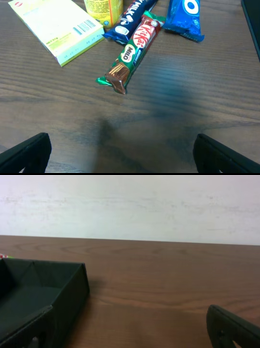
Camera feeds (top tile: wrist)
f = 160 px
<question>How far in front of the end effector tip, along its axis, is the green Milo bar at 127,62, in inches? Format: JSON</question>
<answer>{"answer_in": 4.5}</answer>
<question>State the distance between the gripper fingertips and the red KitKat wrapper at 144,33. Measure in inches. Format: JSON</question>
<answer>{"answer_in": 6.2}</answer>
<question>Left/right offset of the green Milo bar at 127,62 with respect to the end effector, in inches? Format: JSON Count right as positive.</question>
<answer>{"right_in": 0.3}</answer>
